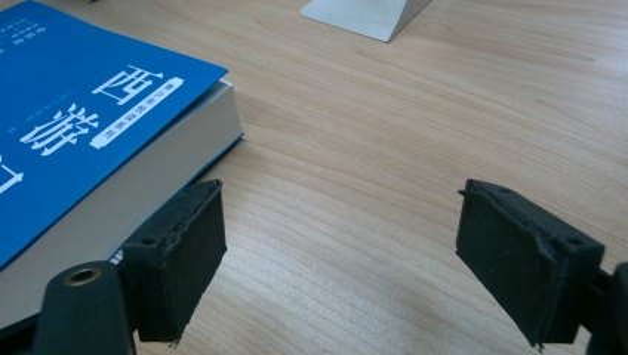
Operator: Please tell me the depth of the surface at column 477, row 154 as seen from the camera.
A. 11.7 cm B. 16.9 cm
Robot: B
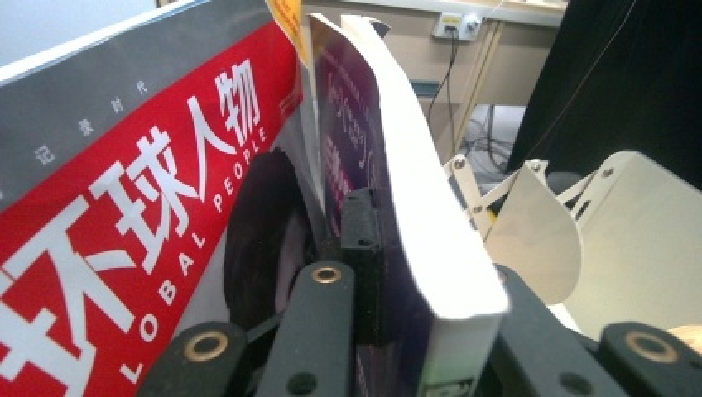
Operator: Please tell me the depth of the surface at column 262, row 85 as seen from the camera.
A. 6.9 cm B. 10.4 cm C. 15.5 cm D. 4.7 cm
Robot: C
